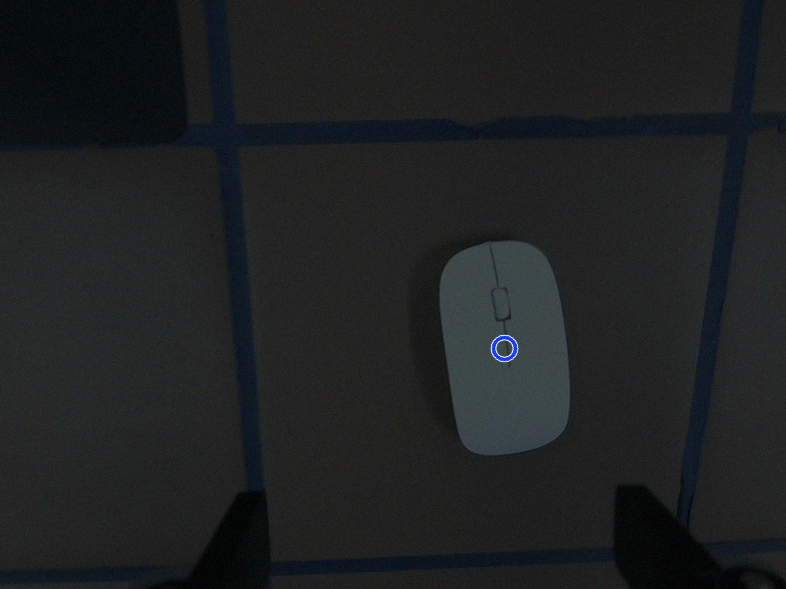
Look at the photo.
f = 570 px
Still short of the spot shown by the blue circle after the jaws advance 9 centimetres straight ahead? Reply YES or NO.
YES
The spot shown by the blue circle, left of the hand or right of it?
From what I can see, right.
